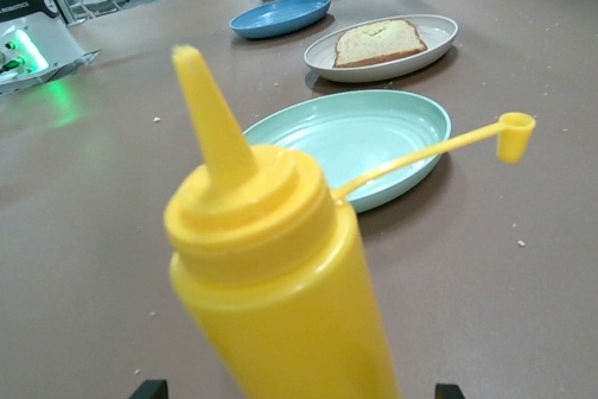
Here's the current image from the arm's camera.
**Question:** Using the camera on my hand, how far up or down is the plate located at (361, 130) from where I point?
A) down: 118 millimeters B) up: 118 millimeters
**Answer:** B) up: 118 millimeters

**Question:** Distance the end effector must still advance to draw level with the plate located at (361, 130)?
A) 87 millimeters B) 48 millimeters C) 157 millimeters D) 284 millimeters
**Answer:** D) 284 millimeters

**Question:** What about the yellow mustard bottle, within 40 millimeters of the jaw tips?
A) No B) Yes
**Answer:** A) No

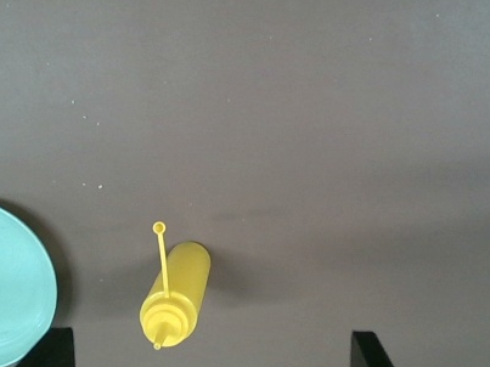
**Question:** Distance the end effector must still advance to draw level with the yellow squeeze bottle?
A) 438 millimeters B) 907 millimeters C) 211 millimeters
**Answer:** C) 211 millimeters

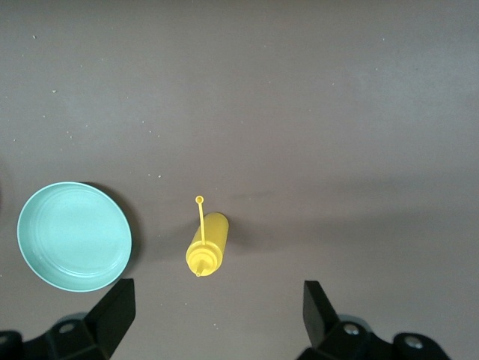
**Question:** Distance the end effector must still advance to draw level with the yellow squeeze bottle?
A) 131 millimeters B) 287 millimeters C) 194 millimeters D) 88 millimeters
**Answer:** C) 194 millimeters

